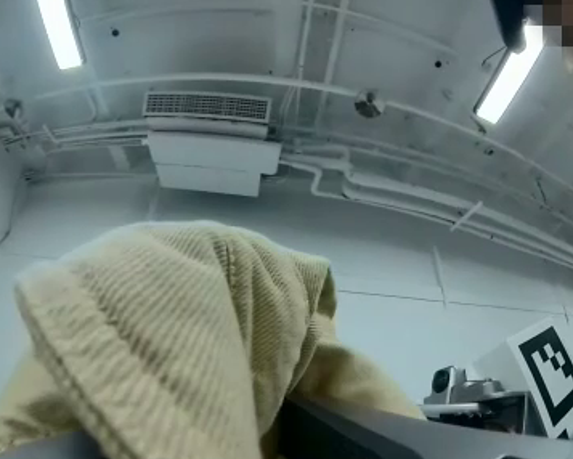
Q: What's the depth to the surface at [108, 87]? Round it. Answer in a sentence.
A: The camera sees the surface at [108, 87] at a depth of 1.6 m.
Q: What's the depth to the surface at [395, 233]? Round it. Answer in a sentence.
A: The camera sees the surface at [395, 233] at a depth of 2.3 m.
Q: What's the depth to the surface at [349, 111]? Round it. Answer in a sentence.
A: The camera sees the surface at [349, 111] at a depth of 2.1 m.
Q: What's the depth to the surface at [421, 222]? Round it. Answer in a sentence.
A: The camera sees the surface at [421, 222] at a depth of 2.5 m.
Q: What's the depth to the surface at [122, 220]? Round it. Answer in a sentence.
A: The camera sees the surface at [122, 220] at a depth of 1.9 m.
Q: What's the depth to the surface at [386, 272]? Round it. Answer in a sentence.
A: The camera sees the surface at [386, 272] at a depth of 2.0 m.
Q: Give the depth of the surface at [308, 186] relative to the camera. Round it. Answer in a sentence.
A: Measured from the camera, the surface at [308, 186] is 2.5 m away.
